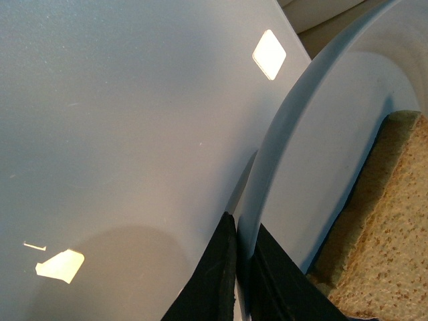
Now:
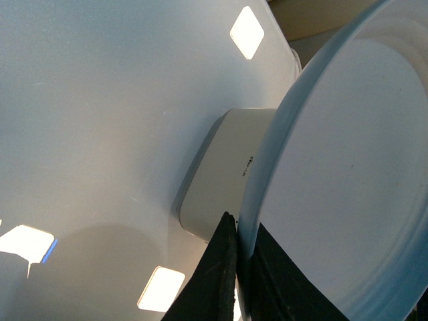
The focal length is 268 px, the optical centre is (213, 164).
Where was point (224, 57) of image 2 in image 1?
[249, 80]
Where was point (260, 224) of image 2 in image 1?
on the gripper
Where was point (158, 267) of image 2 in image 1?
hidden
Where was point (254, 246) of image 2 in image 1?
on the gripper
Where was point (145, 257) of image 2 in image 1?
hidden
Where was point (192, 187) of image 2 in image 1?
hidden
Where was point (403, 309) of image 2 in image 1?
out of view
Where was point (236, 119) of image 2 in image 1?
hidden
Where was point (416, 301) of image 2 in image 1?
out of view
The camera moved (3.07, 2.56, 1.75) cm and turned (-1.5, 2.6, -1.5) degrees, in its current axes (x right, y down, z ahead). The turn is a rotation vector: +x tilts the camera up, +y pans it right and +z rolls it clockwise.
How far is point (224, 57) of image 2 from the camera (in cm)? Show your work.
Match in image 1: (249, 80)
Lens distortion: small
With the camera's turn undone = (249, 80) rotated by (1.5, -2.6, 1.5) degrees = (239, 74)
Disparity in y = 74 − 57 = 17 px
Pixels from centre = 74 − 164 = -90 px
Depth = (focal length × move down − pixels from centre × move ahead) ÷ disparity = (268 × 2.56 − (-90) × 1.75) ÷ 17 = (686.08 − (-157.5)) ÷ 17 = 843.58 ÷ 17 = 49.6 cm
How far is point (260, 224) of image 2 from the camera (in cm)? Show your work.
Match in image 1: it moves with the camera, so can't triangulate
Depth ≈ 8.6 cm
